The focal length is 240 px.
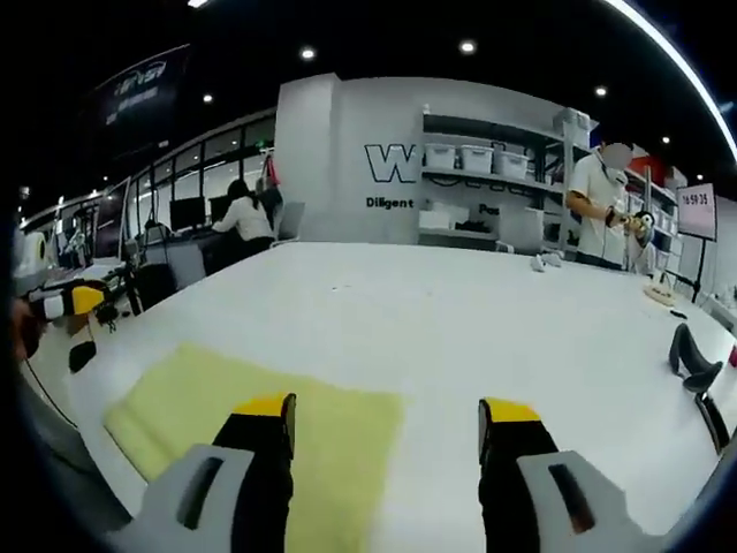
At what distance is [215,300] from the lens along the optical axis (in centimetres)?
48.9

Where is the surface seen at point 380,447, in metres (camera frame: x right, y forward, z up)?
(-0.002, 0.192, -0.149)

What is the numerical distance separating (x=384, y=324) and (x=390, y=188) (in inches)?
96.17

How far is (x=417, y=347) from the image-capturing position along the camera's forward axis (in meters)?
0.355

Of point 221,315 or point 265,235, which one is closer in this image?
point 221,315

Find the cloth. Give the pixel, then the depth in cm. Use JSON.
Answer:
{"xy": [205, 403], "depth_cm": 20.9}

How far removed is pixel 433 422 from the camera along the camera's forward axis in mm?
221

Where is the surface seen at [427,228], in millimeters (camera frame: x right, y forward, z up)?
(388, 2031, 510)

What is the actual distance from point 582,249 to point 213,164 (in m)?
4.768

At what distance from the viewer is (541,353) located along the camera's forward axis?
0.321 m

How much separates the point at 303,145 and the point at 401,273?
2344 mm

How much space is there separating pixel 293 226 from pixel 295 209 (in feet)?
0.558

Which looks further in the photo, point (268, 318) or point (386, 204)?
point (386, 204)

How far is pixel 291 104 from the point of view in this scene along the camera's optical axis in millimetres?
2055

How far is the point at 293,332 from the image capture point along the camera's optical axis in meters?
0.383

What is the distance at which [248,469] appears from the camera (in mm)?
48

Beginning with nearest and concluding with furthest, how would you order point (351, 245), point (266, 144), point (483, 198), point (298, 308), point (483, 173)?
point (298, 308) → point (351, 245) → point (483, 173) → point (483, 198) → point (266, 144)

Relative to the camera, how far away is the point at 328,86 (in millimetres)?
1975
